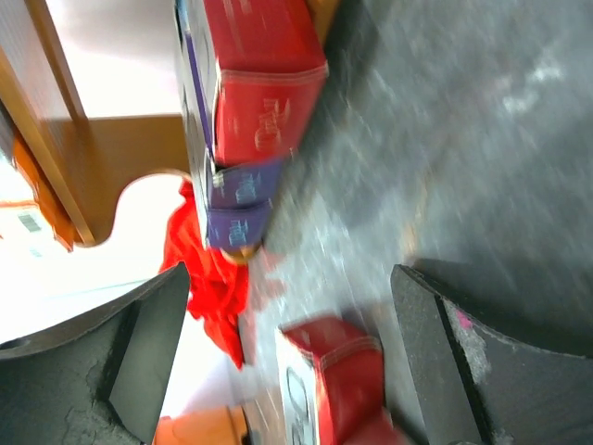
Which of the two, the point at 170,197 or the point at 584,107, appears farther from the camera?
the point at 170,197

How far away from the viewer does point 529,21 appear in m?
0.089

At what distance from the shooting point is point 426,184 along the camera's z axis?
13.1 centimetres

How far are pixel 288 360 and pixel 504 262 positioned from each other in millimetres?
123

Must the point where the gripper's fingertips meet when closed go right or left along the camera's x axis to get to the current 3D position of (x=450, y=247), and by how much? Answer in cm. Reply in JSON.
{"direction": "right", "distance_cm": 5.6}

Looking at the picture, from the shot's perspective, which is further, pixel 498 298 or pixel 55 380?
pixel 498 298

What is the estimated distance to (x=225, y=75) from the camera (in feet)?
0.381

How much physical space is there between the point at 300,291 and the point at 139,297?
180 mm

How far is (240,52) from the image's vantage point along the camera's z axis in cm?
11.9

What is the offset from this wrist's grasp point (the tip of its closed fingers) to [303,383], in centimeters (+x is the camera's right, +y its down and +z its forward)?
(0.6, 5.8, 2.8)

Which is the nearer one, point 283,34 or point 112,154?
point 283,34

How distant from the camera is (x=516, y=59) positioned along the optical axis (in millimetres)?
93

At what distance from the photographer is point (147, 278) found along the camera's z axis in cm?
100.2

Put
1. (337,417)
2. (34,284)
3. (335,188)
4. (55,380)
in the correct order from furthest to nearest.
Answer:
(34,284) → (335,188) → (337,417) → (55,380)

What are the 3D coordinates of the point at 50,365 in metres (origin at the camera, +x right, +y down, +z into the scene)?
(-0.044, 0.026, 0.065)

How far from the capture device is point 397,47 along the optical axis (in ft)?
0.442

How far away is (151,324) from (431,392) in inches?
3.46

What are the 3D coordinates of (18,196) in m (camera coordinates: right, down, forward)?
(-0.168, -0.017, 0.218)

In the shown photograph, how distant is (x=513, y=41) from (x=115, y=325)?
125mm

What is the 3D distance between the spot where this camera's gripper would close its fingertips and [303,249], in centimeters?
11.1

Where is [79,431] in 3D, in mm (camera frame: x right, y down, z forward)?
(-45, 43, 74)

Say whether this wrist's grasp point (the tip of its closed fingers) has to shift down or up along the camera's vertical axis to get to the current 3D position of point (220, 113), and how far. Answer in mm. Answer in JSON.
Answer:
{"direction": "up", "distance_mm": 60}

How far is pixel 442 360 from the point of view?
0.101 m

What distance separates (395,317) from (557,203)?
0.090m

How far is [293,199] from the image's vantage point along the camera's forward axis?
0.863 feet

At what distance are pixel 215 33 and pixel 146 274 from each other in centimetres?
96.1

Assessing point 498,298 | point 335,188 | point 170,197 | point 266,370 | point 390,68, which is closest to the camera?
point 498,298
